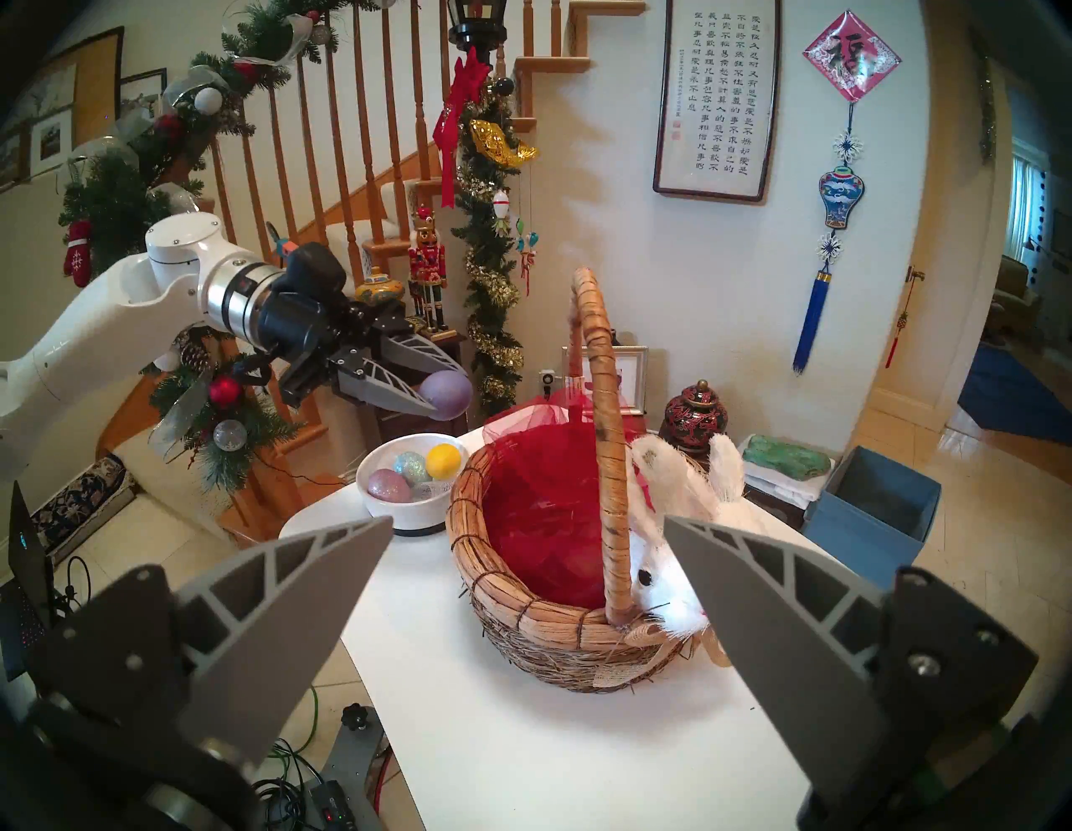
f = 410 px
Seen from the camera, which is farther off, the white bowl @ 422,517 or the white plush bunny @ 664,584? The white bowl
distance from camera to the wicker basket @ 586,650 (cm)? 22.8 centimetres
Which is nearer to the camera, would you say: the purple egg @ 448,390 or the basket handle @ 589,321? The basket handle
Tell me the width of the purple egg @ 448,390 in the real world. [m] 0.037 metres
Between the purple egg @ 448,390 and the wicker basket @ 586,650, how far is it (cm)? 21.0 centimetres
